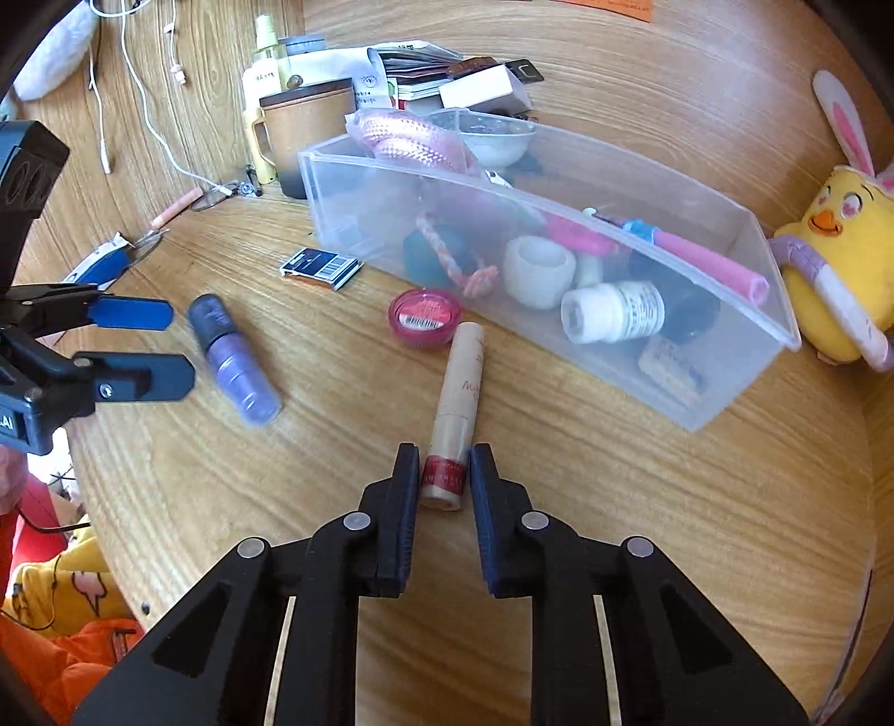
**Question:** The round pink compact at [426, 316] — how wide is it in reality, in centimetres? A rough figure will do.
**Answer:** Roughly 4 cm.

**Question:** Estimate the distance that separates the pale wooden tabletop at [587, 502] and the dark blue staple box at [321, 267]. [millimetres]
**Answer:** Roughly 193 mm.

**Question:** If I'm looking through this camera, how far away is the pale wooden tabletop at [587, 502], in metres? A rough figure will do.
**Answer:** Roughly 0.12 m.

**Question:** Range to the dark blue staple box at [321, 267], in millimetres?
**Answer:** Roughly 200 mm.

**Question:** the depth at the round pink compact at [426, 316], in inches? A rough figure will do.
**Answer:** Roughly 6 in.

